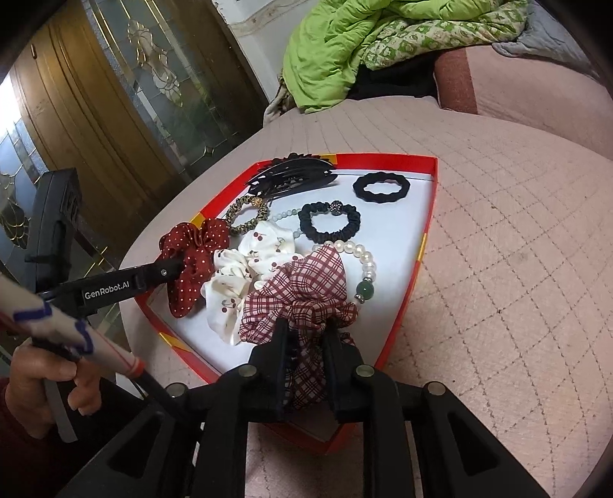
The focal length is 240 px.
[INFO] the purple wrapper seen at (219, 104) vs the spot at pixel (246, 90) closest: Not in view
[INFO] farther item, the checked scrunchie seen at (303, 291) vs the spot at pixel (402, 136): spot at pixel (402, 136)
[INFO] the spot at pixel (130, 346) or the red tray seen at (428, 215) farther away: spot at pixel (130, 346)
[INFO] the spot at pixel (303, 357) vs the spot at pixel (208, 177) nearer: spot at pixel (303, 357)
